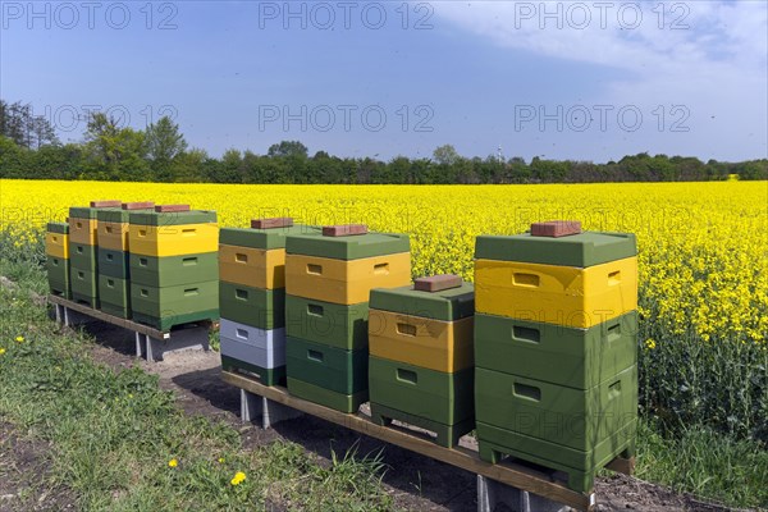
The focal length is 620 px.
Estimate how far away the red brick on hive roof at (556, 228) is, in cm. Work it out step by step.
Edges: (529, 229), (582, 229)
True size ≈ 33.5 cm
Size in the image = 582 − 529 = 53 px
Depth = focal length × true size / size in the image = 620 × 33.5 / 53 = 391.9 cm
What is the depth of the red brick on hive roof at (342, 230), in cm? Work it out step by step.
Edges: (321, 232), (367, 228)
True size ≈ 38.8 cm
Size in the image = √((367 − 321)² + (232 − 228)²) = 46 px
Depth = focal length × true size / size in the image = 620 × 38.8 / 46 = 523.0 cm
